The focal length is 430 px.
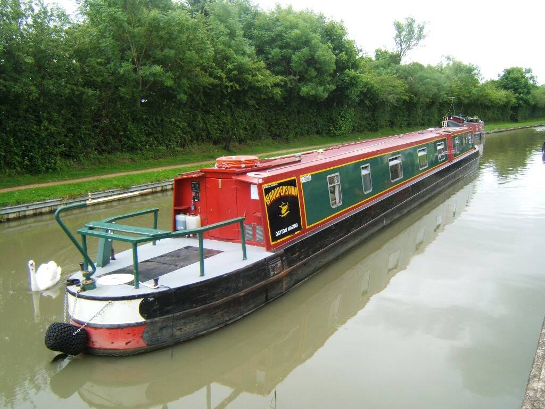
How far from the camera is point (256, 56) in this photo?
69.8ft

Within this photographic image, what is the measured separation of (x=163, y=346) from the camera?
187 inches

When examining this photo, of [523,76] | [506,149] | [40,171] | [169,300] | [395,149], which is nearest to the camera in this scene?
[169,300]

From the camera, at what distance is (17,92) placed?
12.2m

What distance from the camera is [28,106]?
13.1 m

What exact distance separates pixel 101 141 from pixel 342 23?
1606cm

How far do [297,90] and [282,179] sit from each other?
18.2 m

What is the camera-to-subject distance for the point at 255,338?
5.20 metres

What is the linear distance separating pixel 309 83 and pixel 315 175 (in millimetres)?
16827

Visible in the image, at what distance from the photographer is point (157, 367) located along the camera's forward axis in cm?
456

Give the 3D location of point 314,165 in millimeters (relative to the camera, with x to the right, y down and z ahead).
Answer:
(700, -639, 7168)

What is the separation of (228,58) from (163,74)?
14.4 feet

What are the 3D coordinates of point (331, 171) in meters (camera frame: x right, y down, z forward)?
(1.04, -0.58, 7.57)

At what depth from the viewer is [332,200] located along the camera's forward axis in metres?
7.54

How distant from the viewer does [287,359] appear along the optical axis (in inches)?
192

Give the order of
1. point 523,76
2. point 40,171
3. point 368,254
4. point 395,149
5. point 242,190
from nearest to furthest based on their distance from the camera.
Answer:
point 242,190, point 368,254, point 395,149, point 40,171, point 523,76

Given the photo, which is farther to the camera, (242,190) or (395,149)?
(395,149)

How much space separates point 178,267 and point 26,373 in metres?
1.89

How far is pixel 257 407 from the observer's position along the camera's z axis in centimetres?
412

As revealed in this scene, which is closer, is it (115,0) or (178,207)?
(178,207)

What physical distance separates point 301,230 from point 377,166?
3.51m

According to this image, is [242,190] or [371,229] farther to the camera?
[371,229]

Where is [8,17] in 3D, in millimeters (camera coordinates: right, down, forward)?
(-7197, -5106, 11820)
